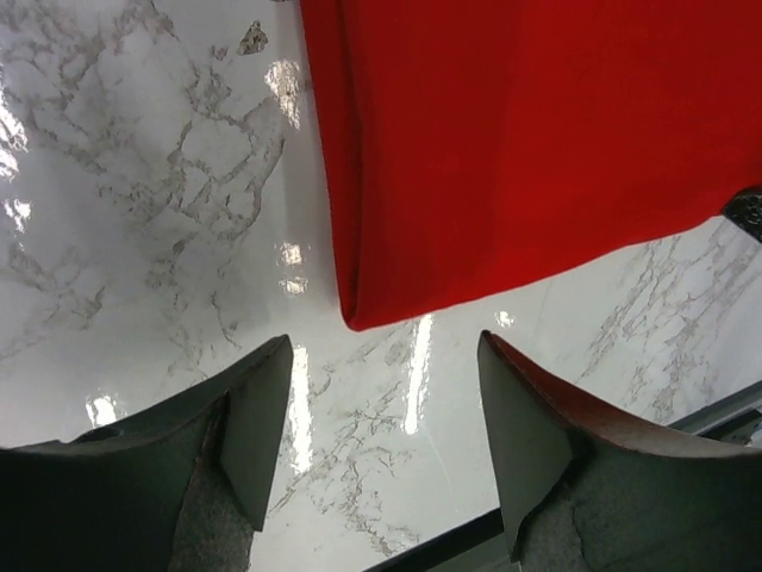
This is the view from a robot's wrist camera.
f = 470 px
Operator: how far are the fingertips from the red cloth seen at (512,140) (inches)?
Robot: 3.3 inches.
